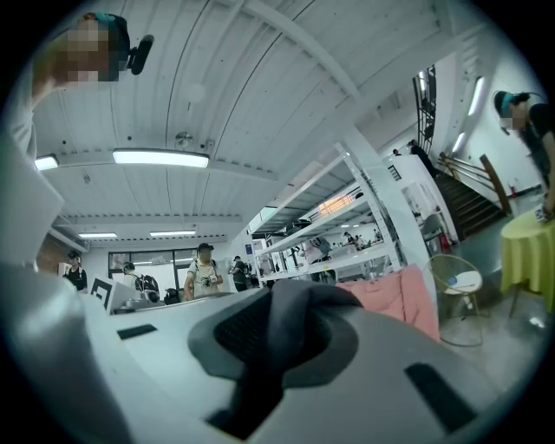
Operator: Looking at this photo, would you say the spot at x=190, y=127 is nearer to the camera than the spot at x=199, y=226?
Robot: yes
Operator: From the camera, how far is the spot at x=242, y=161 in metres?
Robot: 2.07 m
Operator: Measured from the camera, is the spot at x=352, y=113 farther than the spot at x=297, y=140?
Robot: no
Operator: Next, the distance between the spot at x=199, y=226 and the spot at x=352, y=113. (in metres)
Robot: 4.65 m
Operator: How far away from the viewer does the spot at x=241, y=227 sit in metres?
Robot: 4.28 m
